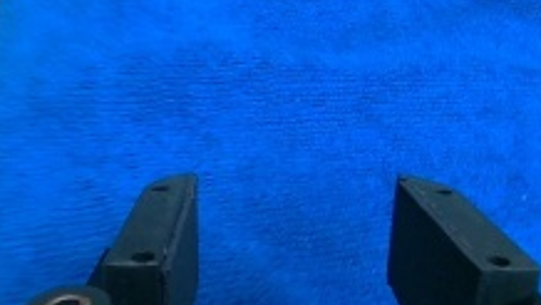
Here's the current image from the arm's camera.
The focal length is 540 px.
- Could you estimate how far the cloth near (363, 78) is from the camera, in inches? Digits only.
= 7.3
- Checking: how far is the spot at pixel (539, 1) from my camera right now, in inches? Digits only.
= 9.0
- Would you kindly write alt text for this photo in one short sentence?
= Two dark gripper fingers are held apart over a bright blue, fuzzy cloth.
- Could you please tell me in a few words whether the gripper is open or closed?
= It is open.
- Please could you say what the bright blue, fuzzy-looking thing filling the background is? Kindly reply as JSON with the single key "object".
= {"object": "cloth"}
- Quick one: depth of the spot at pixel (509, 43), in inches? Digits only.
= 8.2
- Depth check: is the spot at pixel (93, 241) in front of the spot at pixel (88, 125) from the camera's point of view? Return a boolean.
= true
